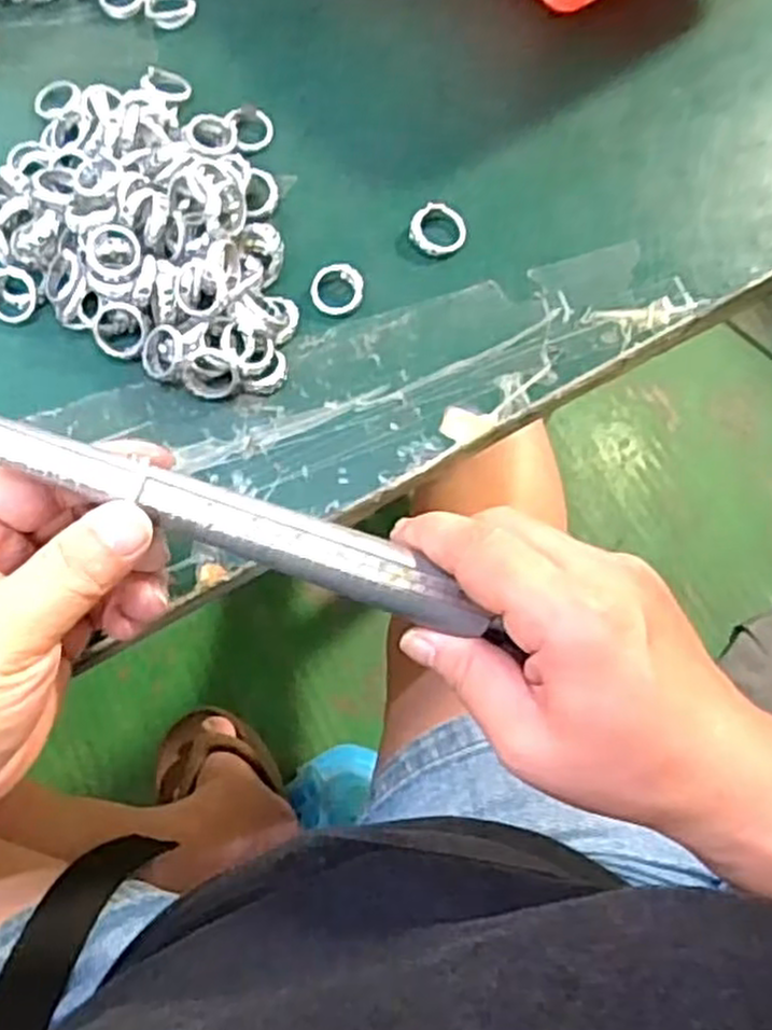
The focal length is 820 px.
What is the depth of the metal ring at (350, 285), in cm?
33.3
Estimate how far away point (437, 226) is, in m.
0.34
